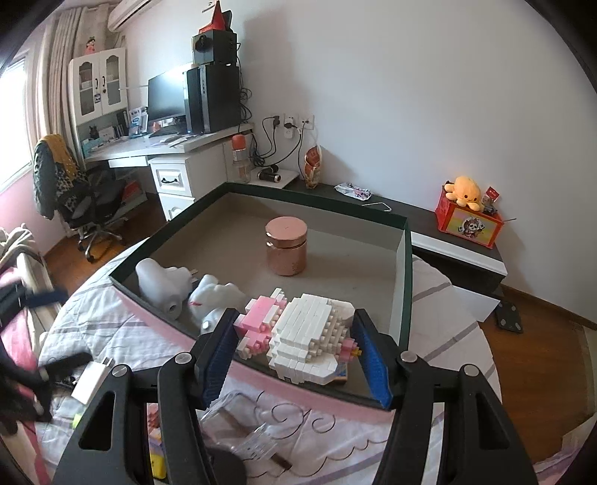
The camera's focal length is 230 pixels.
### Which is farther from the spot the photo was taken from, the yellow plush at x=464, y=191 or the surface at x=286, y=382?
The yellow plush at x=464, y=191 is the more distant one.

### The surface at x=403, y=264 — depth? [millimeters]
The camera is 224 mm from the surface at x=403, y=264.

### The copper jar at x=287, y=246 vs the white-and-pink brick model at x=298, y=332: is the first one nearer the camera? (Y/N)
N

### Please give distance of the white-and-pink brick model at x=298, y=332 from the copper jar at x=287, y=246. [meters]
Around 0.152 m, point to point.

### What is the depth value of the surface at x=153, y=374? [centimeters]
6.4 cm, roughly.

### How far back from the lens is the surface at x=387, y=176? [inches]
Looks like 41.7 in.

